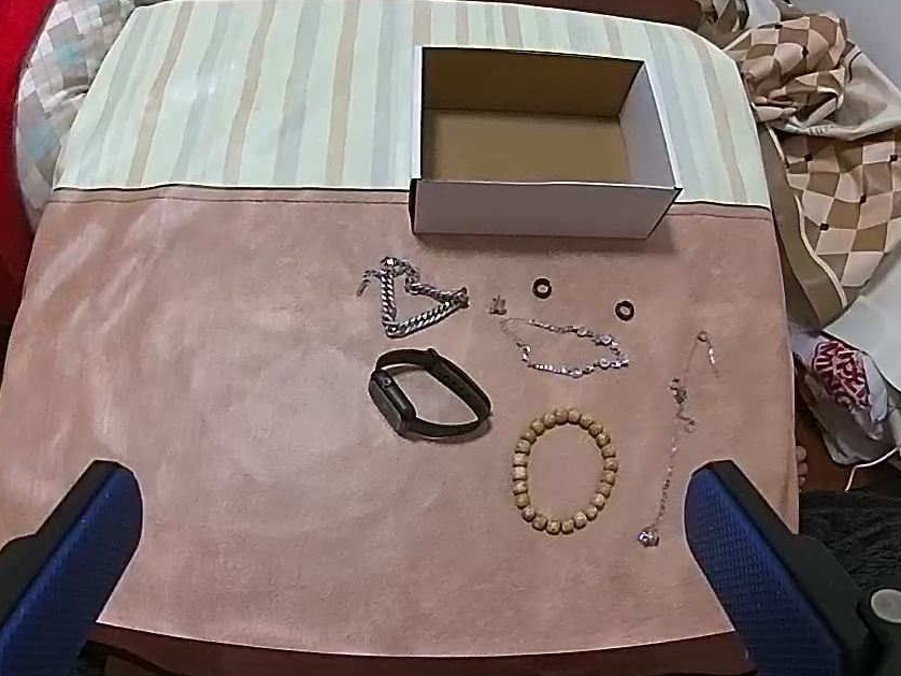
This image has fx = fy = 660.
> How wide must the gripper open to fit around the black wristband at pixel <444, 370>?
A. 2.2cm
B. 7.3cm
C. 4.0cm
B
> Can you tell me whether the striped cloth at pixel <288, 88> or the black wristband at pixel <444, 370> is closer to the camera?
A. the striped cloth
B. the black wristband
B
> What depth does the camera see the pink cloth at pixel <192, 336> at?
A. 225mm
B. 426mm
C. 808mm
B
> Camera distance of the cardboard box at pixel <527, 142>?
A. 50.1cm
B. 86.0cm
A
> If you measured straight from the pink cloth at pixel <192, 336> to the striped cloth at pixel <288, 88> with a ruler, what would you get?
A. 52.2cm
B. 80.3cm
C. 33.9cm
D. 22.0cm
D
